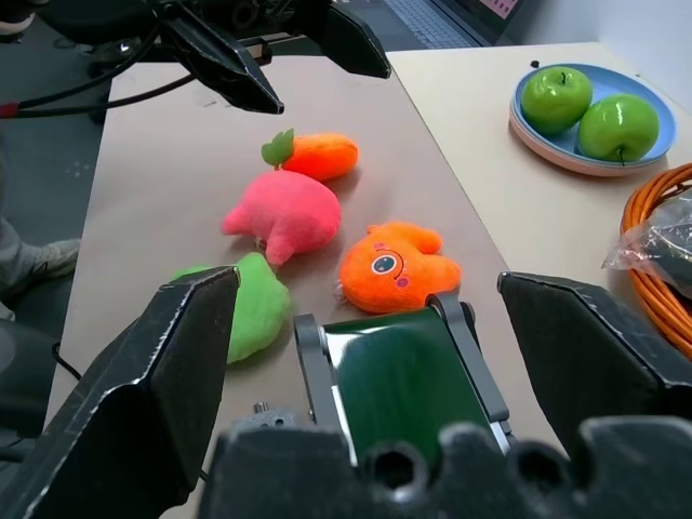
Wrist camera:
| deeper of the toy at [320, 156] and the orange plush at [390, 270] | toy |
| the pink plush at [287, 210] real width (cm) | 8 |
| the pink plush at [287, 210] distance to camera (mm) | 356 |
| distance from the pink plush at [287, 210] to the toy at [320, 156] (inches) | 3 |
